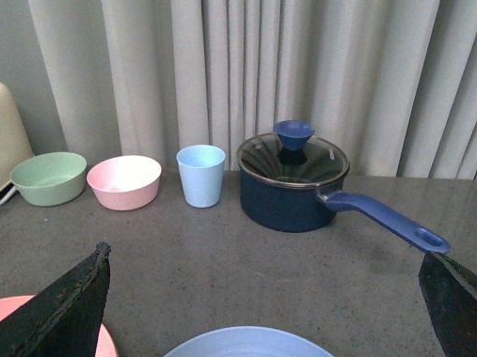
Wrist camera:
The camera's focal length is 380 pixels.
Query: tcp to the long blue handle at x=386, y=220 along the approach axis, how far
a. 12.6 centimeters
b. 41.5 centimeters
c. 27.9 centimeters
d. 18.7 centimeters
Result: c
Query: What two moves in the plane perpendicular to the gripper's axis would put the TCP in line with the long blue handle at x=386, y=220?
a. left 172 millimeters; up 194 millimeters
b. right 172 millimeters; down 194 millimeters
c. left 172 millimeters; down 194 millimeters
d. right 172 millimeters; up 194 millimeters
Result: b
